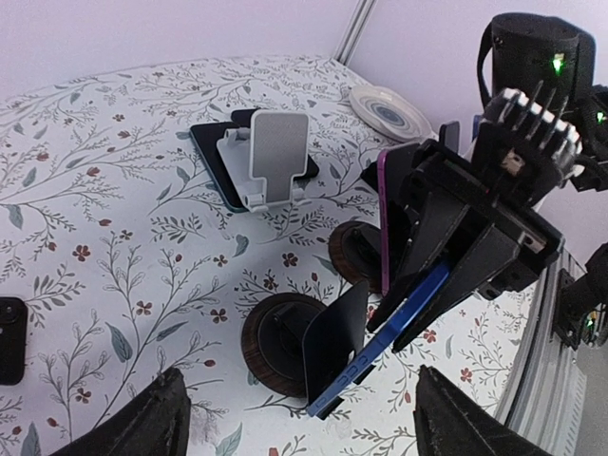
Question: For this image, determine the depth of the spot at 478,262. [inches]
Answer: 5.5 inches

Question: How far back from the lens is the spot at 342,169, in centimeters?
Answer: 44.9 centimeters

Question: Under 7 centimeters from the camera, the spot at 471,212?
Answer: no

